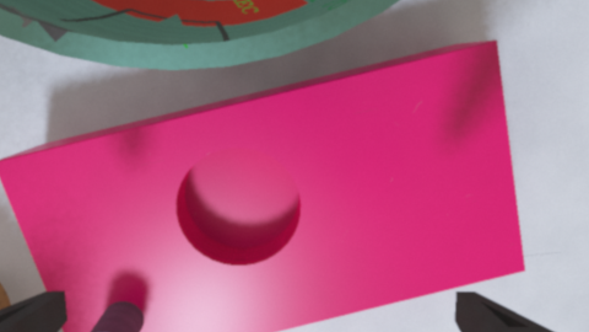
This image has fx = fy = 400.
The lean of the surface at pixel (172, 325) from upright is 90 degrees.
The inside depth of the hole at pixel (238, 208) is 1.4 centimeters.
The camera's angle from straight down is 15 degrees.
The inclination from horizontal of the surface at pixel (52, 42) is 0 degrees.
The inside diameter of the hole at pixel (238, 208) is 4.0 centimeters.
